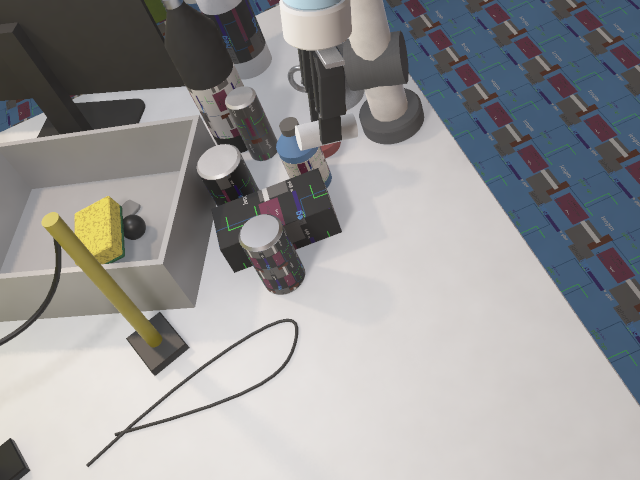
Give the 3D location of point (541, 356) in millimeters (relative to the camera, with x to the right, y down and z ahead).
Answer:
(287, 151, 1034)

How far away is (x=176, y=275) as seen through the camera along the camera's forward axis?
1.184 meters

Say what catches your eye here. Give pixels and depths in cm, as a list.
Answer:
- box (285, 202): 122.8 cm
- bottle (203, 68): 126.4 cm

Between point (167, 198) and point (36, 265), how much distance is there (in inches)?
9.98

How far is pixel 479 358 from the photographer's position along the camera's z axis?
1056 millimetres

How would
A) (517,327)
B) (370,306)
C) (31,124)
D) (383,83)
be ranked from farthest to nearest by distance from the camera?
1. (31,124)
2. (383,83)
3. (370,306)
4. (517,327)

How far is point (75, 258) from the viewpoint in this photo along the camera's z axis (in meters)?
1.014

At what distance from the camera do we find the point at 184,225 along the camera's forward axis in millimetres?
1226

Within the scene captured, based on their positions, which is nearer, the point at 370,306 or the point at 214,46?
the point at 370,306

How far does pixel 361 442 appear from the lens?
3.381 feet

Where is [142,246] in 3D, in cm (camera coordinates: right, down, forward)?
(-29.8, 1.1, 134.0)

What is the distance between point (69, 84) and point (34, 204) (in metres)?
0.231

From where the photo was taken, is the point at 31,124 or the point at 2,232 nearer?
the point at 2,232

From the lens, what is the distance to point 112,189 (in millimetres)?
1446

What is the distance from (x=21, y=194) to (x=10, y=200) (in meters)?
0.036

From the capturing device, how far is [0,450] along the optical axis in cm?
115.7

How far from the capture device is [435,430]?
101.3 centimetres

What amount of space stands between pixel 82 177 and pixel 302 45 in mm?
787
